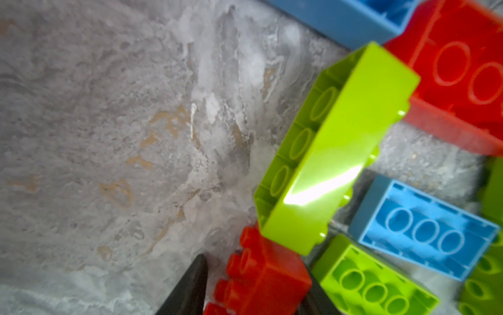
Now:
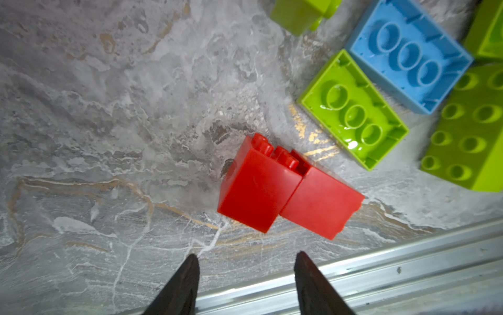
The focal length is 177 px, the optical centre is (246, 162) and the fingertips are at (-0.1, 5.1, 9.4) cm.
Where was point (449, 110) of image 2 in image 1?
[483, 263]
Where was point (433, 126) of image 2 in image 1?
[467, 274]
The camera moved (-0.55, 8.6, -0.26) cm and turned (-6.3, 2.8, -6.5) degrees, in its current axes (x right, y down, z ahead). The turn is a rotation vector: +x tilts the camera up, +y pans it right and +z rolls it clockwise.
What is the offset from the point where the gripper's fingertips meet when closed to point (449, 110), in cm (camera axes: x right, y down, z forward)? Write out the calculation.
In image 1: (483, 263)
Lens distortion: small
Without the rotation = (483, 263) rotated by (6.3, -2.8, 6.5) degrees = (438, 256)
Disparity in y = 256 - 110 = 146 px
Pixels from centre = 256 - 162 = 94 px
Depth = (focal length · move down - pixels from centre · move ahead) / disparity = (177 · 8.6 - 94 · (-0.26)) / 146 = (1522.2 - (-24.44)) / 146 = 1546.64 / 146 = 10.6 cm
Right of the camera ≈ 12.3 cm
Down from the camera ≈ -2.9 cm
Offset = (right, down, depth) - fingertips = (12.3, -2.9, 10.6) - (-0.1, 5.1, 9.4) = (12.4, -8.0, 1.2) cm
Between the fingers? no
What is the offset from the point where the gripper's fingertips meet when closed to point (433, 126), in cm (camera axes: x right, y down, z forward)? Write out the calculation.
In image 1: (467, 274)
Lens distortion: small
Without the rotation = (467, 274) rotated by (6.3, -2.8, 6.5) degrees = (422, 264)
Disparity in y = 264 - 126 = 138 px
Pixels from centre = 264 - 162 = 102 px
Depth = (focal length · move down - pixels from centre · move ahead) / disparity = (177 · 8.6 - 102 · (-0.26)) / 138 = (1522.2 - (-26.52)) / 138 = 1548.72 / 138 = 11.2 cm
Right of the camera ≈ 12.0 cm
Down from the camera ≈ -2.2 cm
Offset = (right, down, depth) - fingertips = (12.0, -2.2, 11.2) - (-0.1, 5.1, 9.4) = (12.1, -7.3, 1.8) cm
Between the fingers? no
